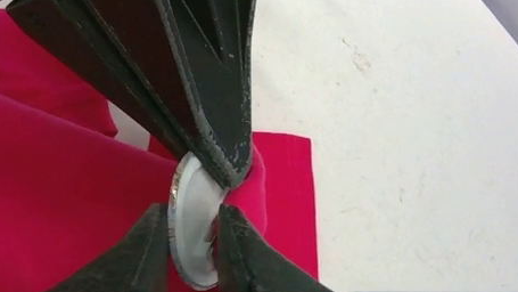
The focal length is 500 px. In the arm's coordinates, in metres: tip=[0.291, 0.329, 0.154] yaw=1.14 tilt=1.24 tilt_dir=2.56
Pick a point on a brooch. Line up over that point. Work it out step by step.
Brooch: at (187, 188)
Going straight down, the gripper lands at: (191, 213)
Gap right in the image ~ -0.006 m
Gap up in the image ~ 0.004 m
Image right, in the arm's axes = (cos(yaw), sin(yaw)) = (cos(1.14), sin(1.14)) = (0.418, 0.909)
Image up, in the arm's axes = (-sin(yaw), cos(yaw)) = (-0.909, 0.418)
Move = gap right * image right + gap up * image up = -0.006 * (0.418, 0.909) + 0.004 * (-0.909, 0.418) = (-0.006, -0.004) m
Target = tip + move = (0.291, 0.329) + (-0.006, -0.004) = (0.285, 0.325) m
Length of the move = sqrt((-0.006)**2 + (-0.004)**2) = 0.007 m
Lined up before moving (within 0.02 m)? 0.007 < 0.02, so yes
